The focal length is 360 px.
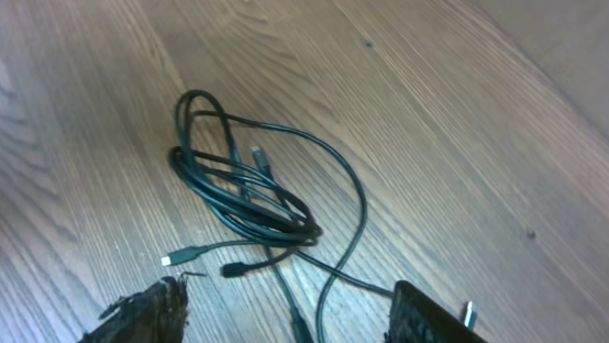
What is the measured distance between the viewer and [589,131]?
1.360 feet

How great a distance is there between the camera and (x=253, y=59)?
0.408 meters

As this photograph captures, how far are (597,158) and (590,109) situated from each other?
0.059 m

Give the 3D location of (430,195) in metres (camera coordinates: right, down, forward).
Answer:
(0.129, 0.024, 0.371)

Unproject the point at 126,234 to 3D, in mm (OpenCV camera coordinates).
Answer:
(-168, 60, 331)

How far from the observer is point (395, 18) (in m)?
0.447

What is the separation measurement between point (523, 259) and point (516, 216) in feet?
0.144

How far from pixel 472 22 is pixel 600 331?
1.191 feet

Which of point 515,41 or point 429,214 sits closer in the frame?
point 429,214

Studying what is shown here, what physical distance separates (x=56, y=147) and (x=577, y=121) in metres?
0.574

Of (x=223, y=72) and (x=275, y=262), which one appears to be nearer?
(x=275, y=262)

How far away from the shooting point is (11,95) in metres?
0.369

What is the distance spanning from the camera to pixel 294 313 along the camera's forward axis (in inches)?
12.49

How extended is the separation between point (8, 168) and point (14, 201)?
37mm

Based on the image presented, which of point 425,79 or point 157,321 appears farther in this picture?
point 425,79

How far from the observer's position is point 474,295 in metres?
0.341

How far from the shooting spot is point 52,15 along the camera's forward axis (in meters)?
0.407

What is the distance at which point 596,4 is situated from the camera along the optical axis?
362 mm

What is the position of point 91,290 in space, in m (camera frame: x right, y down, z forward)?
(-0.191, 0.107, 0.312)

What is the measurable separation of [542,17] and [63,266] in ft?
1.860

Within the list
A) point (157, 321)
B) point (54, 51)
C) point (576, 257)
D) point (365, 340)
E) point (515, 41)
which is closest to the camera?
point (157, 321)

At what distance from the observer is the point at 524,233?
1.199ft

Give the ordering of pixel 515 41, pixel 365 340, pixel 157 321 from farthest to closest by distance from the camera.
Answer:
pixel 515 41, pixel 365 340, pixel 157 321
